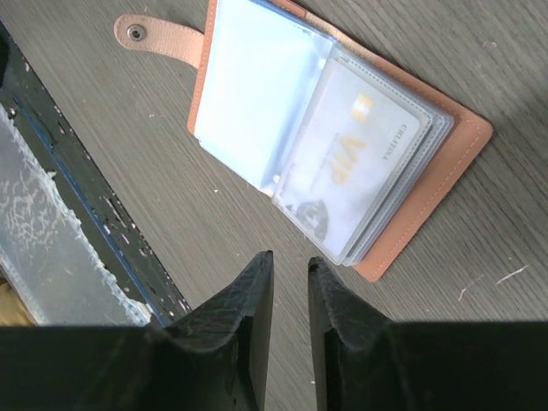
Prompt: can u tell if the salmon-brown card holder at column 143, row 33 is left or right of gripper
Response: left

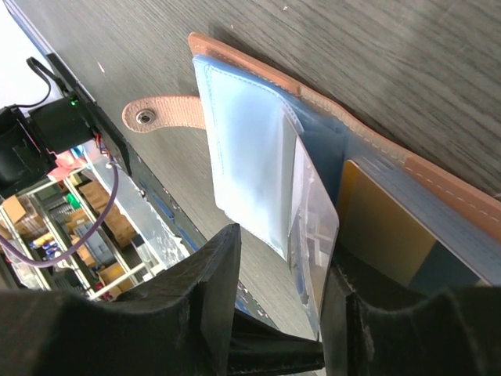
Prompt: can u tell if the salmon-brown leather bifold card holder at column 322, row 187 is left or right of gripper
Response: right

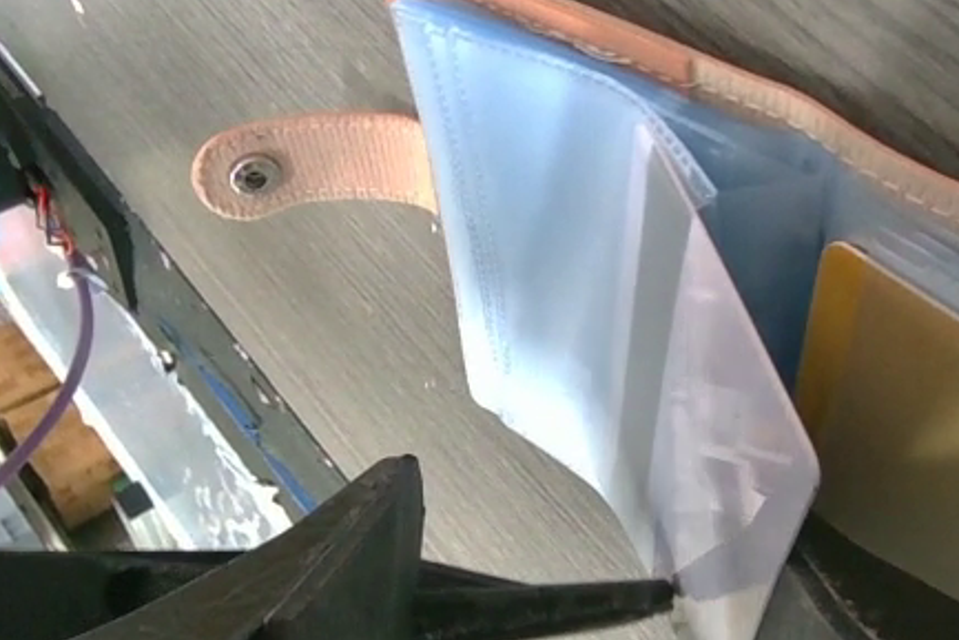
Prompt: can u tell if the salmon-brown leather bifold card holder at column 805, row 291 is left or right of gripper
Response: right

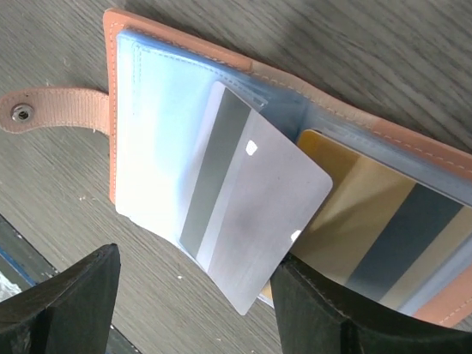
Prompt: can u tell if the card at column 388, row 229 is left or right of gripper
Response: right

